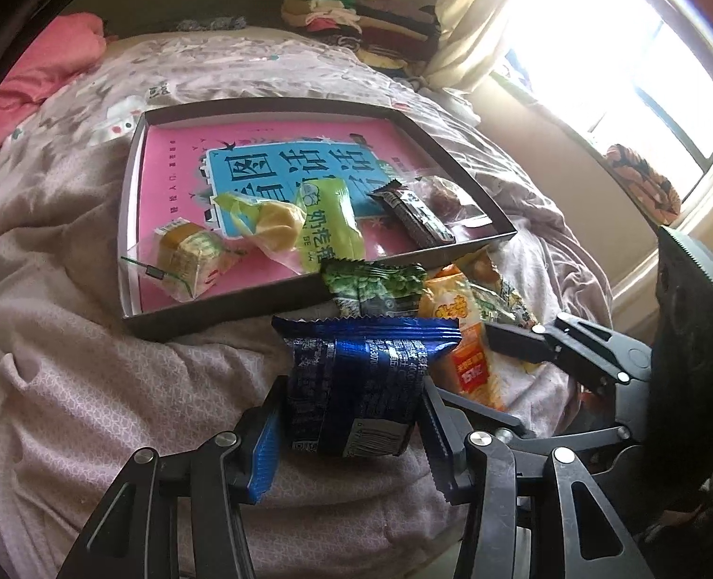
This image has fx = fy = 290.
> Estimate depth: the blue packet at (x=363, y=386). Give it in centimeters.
about 9.5 cm
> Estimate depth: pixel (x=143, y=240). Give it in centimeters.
about 11.2 cm
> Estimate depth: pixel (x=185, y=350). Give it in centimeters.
about 10.9 cm
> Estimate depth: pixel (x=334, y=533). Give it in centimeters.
about 9.4 cm
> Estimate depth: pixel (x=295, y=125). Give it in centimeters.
about 27.5 cm
